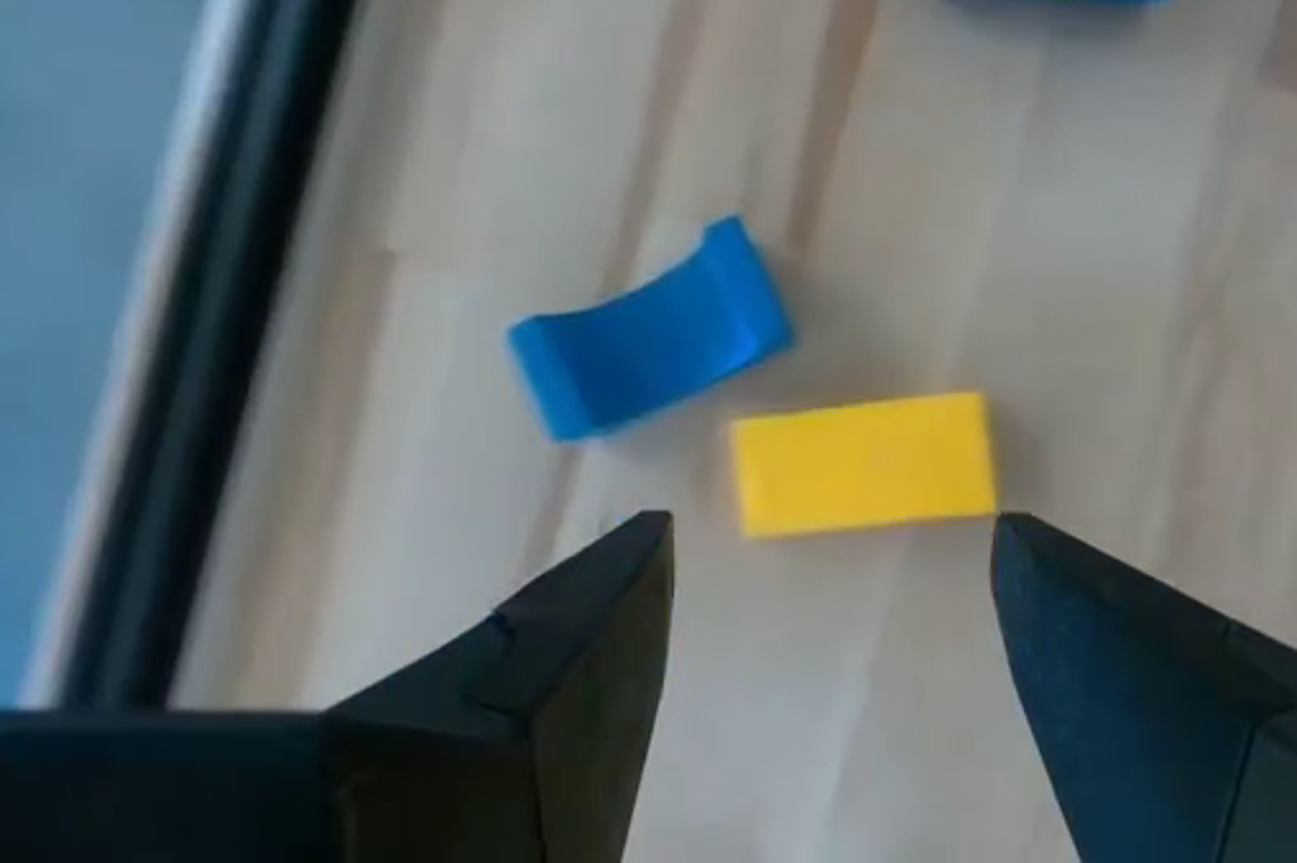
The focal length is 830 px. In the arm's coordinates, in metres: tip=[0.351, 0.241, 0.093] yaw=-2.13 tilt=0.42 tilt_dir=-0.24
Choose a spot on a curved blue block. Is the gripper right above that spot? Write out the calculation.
Curved blue block: at (621, 356)
Where the gripper would land: (867, 509)
Gap right in the picture ~ -0.062 m
Gap up in the picture ~ 0.038 m
Picture right, in the arm's axes = (cos(yaw), sin(yaw)) = (cos(-2.13), sin(-2.13)) = (-0.531, -0.848)
Picture up, in the arm's axes = (-sin(yaw), cos(yaw)) = (0.848, -0.531)
Move = gap right * picture right + gap up * picture up = -0.062 * (-0.531, -0.848) + 0.038 * (0.848, -0.531) = (0.065, 0.032) m
Target = tip + move = (0.351, 0.241) + (0.065, 0.032) = (0.416, 0.273) m
Length of the move = sqrt(0.065**2 + 0.032**2) = 0.072 m
Lined up (within 0.02 m)? 0.072 >= 0.02, so no
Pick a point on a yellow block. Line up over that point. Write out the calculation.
Yellow block: at (882, 463)
Where the gripper would land: (867, 509)
Gap right in the picture ~ 0.004 m
Gap up in the picture ~ 0.011 m
Picture right, in the arm's axes = (cos(yaw), sin(yaw)) = (cos(-2.13), sin(-2.13)) = (-0.531, -0.848)
Picture up, in the arm's axes = (-sin(yaw), cos(yaw)) = (0.848, -0.531)
Move = gap right * picture right + gap up * picture up = 0.004 * (-0.531, -0.848) + 0.011 * (0.848, -0.531) = (0.007, -0.009) m
Target = tip + move = (0.351, 0.241) + (0.007, -0.009) = (0.358, 0.232) m
Length of the move = sqrt(0.007**2 + (-0.009)**2) = 0.011 m
Lined up before moving (within 0.02 m)? 0.011 < 0.02, so yes
